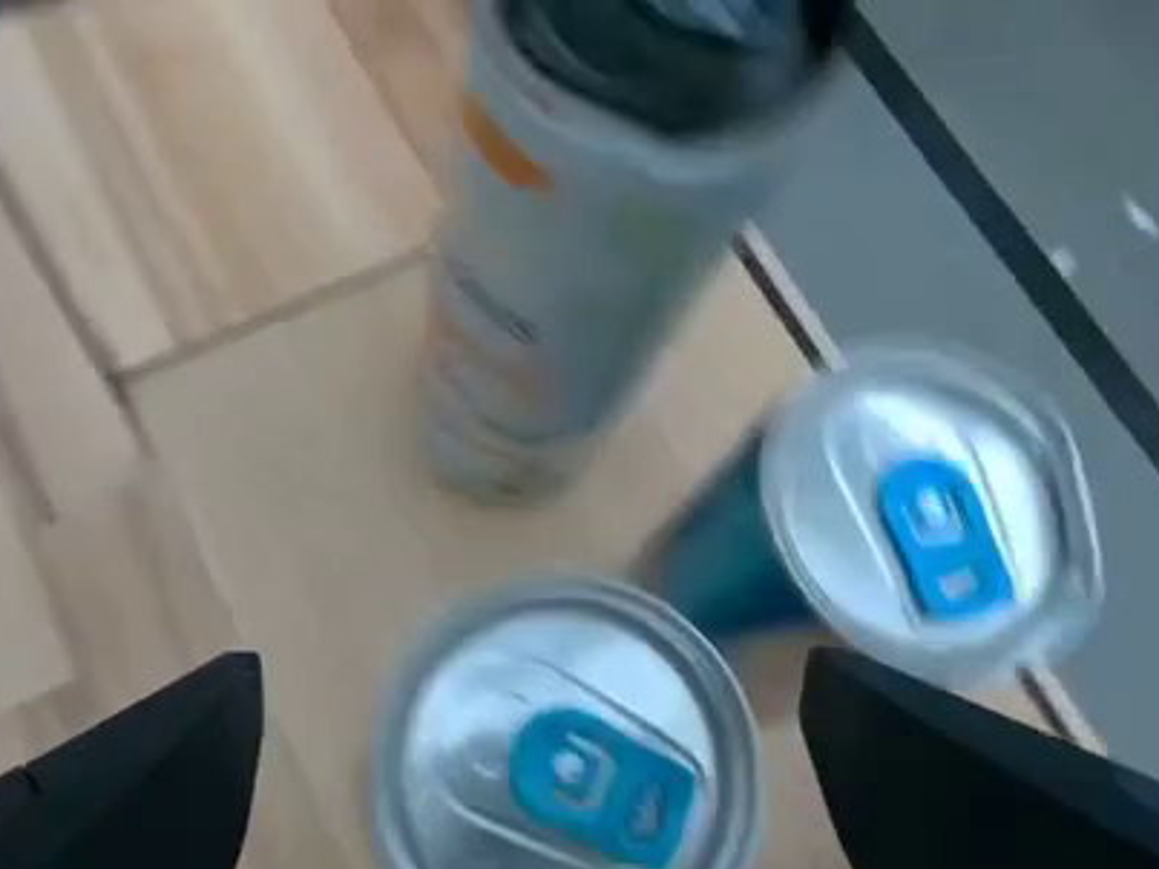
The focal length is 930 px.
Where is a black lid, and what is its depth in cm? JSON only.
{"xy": [697, 67], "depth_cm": 13.1}
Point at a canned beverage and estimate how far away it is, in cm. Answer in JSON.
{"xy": [567, 772], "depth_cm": 11.9}
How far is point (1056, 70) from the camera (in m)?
1.500
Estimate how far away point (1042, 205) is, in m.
1.414
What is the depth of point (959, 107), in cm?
145.5
